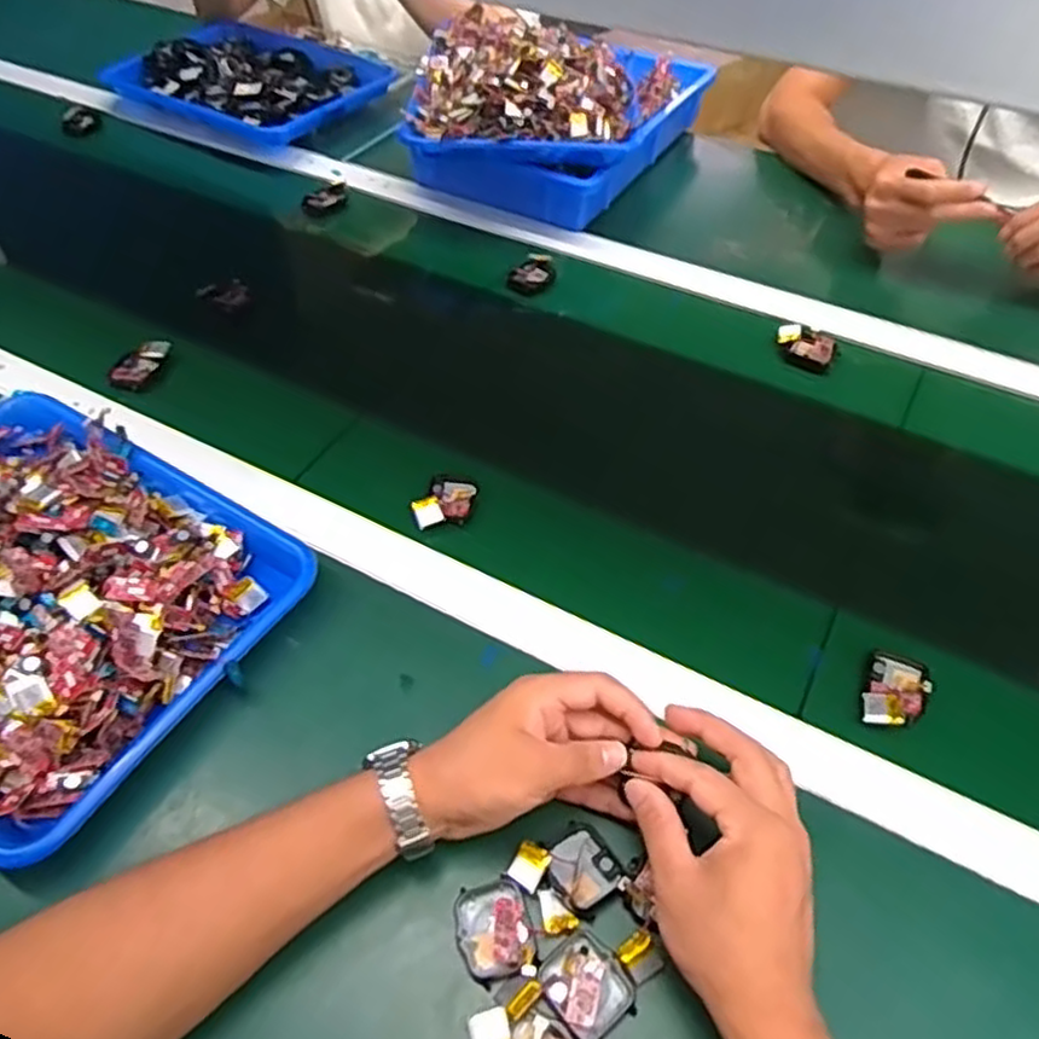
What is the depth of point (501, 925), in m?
0.410
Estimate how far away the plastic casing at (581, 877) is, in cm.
44.1
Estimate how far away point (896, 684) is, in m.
0.492
